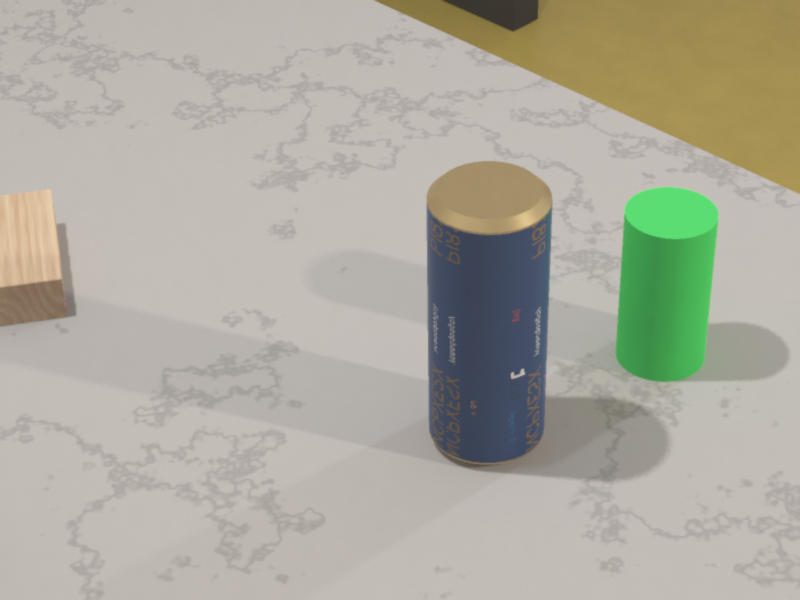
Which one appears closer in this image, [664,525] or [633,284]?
[664,525]

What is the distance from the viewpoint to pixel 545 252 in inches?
31.03

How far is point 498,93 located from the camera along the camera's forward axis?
1115 mm

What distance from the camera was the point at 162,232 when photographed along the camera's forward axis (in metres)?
1.00

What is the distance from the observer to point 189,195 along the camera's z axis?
1031mm

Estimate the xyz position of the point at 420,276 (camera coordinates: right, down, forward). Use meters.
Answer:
(0.011, -0.012, 0.965)

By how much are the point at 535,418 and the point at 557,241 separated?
0.571ft

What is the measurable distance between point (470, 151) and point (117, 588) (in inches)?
14.92

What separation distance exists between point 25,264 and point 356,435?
0.657 feet

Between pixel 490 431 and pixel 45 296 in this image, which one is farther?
pixel 45 296

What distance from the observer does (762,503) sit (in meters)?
0.82

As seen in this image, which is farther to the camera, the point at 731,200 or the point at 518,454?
the point at 731,200

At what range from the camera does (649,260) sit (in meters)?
0.85

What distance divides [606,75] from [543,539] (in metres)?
2.00

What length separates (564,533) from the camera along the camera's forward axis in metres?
0.81

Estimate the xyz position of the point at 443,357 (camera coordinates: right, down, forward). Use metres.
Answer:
(0.019, 0.025, 0.815)

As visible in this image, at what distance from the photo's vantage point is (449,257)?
30.72 inches

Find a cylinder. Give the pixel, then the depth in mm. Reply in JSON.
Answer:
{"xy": [665, 283], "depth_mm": 858}
